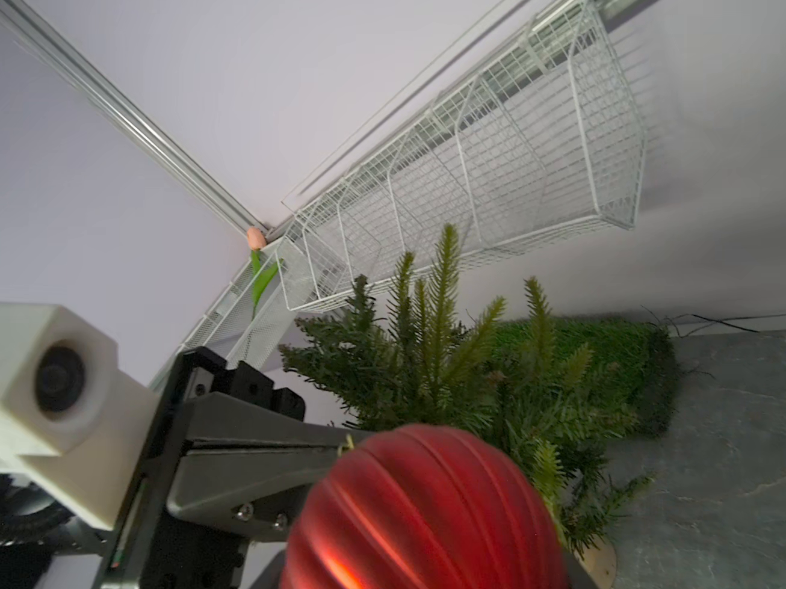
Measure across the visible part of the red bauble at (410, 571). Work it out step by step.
Physical size ≈ 5.1 cm
Edges: (284, 571), (564, 571)
Apparent size = 564 - 284 = 280 px
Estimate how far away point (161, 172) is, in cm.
80.1
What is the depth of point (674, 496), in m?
0.43
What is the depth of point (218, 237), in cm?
85.7
